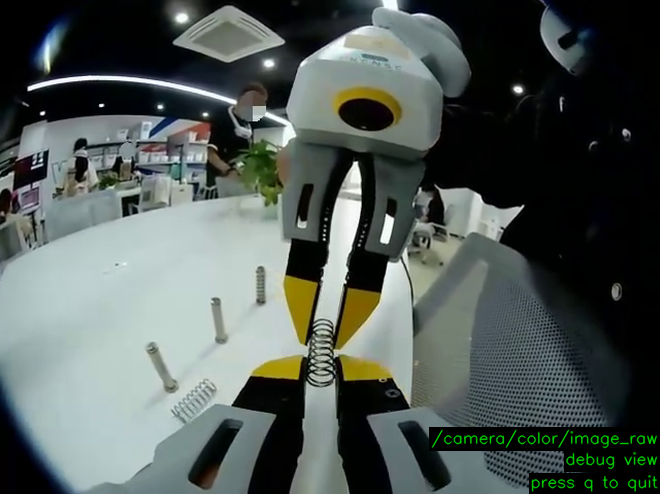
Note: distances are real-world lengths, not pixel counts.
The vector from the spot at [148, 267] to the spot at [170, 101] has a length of 206.5 in.
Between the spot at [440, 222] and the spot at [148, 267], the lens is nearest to the spot at [148, 267].
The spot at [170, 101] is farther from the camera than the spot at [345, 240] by 88.4 in.
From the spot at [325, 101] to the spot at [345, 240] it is 24.1 in.
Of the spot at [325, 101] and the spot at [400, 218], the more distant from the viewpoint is the spot at [400, 218].
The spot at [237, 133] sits 42.8 in from the camera.
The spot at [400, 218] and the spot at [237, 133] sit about 52.5 in from each other.
